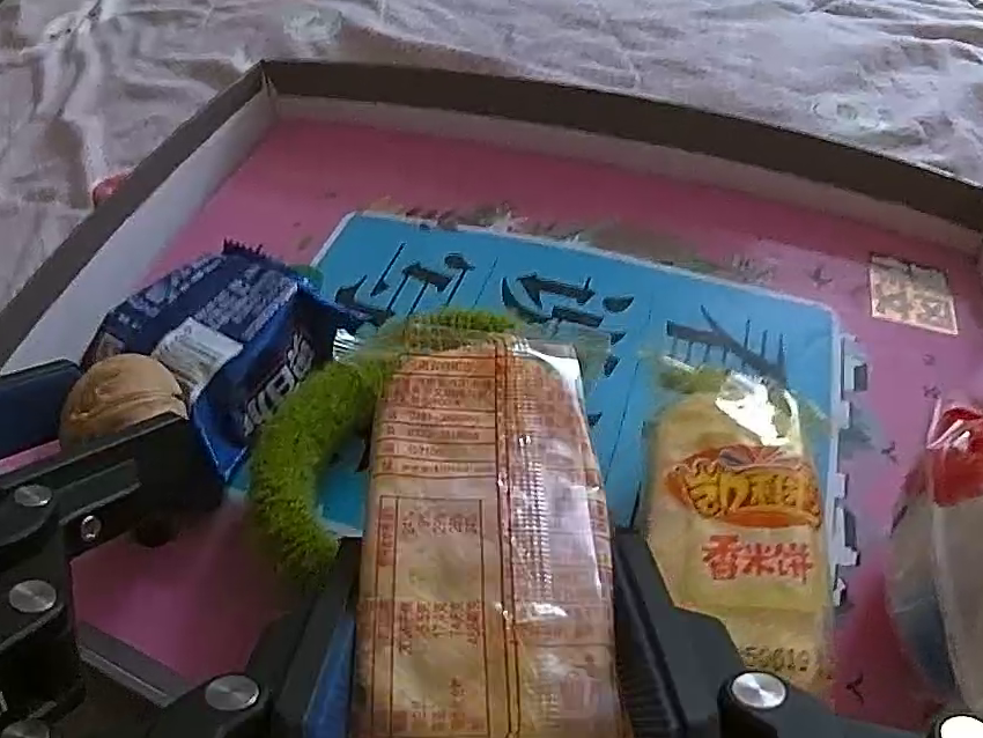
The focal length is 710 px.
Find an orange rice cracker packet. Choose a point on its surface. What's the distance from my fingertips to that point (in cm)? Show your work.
Where the fingertips would meet: at (503, 569), depth ≈ 12.9 cm
Orange rice cracker packet: at (488, 584), depth ≈ 9.8 cm
Forward = object depth − fingertip depth = 9.8 − 12.9 = -3.1 cm
Right of the fingertips ≈ -0.2 cm
Down from the fingertips ≈ -0.7 cm
Straight-line distance = √(forward² + right² + down²) = √((-3.1)² + (-0.2)² + (-0.7)²) = 3.2 cm
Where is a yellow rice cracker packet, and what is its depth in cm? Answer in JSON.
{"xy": [737, 503], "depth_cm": 13.6}
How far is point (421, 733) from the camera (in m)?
0.084
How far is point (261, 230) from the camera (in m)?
0.238
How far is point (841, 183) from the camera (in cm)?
22.6
